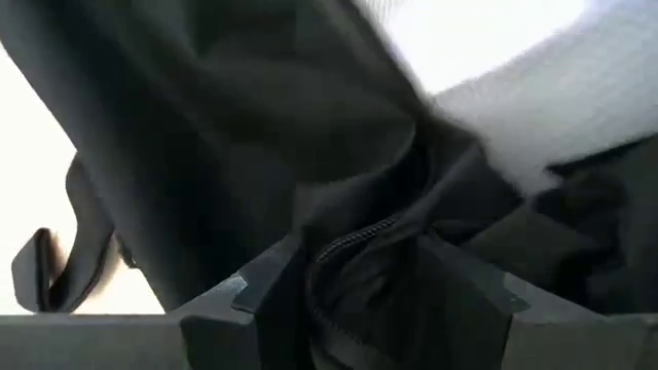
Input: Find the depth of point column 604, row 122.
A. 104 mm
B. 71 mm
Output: A
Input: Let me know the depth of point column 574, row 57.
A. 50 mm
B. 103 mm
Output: B
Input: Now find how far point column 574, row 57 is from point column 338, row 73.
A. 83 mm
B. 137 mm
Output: A
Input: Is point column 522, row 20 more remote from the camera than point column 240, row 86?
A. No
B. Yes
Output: A
